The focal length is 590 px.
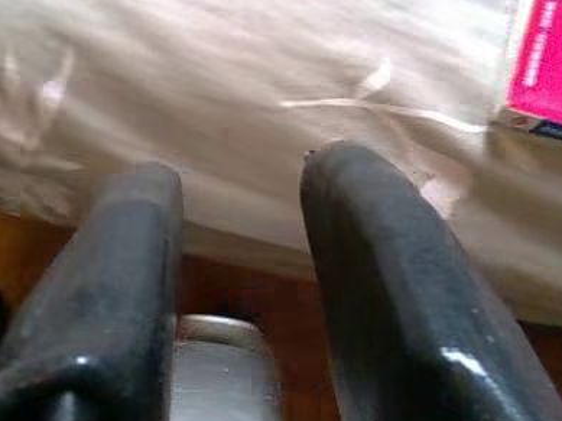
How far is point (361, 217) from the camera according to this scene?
2.89 inches

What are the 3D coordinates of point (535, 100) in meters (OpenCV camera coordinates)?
(0.118, -0.051, 0.286)

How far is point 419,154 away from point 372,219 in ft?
0.767

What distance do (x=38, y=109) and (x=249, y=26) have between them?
115 mm

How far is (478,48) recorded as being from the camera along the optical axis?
0.941ft

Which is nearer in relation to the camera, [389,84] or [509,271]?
[389,84]

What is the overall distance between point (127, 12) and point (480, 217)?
0.204 meters

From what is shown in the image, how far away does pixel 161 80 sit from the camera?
0.279m

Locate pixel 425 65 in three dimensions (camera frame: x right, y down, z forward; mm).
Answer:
(67, -68, 284)

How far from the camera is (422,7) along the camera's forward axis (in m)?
0.282

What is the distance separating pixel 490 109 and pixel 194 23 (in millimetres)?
147

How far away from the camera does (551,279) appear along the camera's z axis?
32.8cm

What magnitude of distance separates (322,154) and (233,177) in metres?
0.215

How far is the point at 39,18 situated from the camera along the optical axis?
0.262m

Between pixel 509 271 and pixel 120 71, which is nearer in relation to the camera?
pixel 120 71

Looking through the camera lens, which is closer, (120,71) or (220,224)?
(120,71)

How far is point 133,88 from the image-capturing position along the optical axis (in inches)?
11.04

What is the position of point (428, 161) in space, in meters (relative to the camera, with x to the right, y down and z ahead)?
(0.073, -0.024, 0.299)

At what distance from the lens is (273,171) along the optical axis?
0.990 ft

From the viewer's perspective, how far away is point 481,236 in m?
0.315

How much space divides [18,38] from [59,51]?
20 mm
